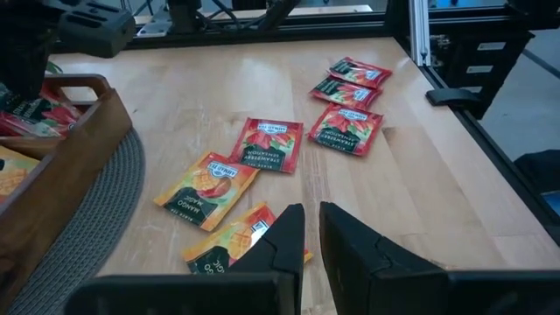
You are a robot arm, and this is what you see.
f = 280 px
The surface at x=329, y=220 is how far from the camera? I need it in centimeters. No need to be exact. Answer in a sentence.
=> From where the picture was taken, the surface at x=329, y=220 is about 9 cm away.
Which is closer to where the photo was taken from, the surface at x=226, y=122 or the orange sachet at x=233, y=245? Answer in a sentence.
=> For the surface at x=226, y=122 versus the orange sachet at x=233, y=245, closer to the camera is the orange sachet at x=233, y=245.
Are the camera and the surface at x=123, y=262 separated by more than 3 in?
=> yes
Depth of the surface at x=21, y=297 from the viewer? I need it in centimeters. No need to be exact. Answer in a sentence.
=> Relative to the camera, the surface at x=21, y=297 sits at a depth of 20 cm.
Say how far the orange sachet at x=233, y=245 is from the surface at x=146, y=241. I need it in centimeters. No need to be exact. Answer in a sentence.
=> Going straight from the orange sachet at x=233, y=245 to the surface at x=146, y=241 covers 7 cm.
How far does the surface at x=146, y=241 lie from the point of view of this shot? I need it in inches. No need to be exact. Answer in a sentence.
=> Along the camera's viewing axis, the surface at x=146, y=241 is 9 in out.
